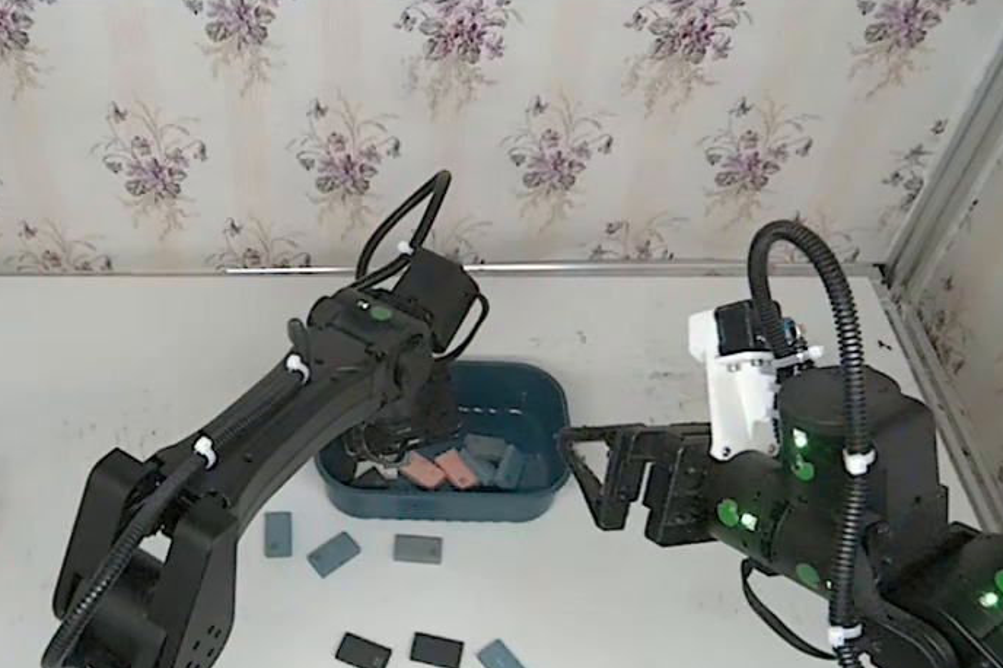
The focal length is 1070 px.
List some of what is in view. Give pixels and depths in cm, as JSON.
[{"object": "black eraser", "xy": [356, 649], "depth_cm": 92.7}]
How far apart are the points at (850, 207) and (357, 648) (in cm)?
75.8
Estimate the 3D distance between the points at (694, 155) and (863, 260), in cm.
27.0
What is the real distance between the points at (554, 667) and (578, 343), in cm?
38.4
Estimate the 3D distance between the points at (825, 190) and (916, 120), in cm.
11.4
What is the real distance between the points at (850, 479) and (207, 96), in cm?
78.9
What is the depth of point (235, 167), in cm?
115.2
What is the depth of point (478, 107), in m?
1.115
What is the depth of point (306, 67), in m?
1.079
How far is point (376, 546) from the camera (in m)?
0.991
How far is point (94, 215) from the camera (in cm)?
119.5
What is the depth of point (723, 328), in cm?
62.3
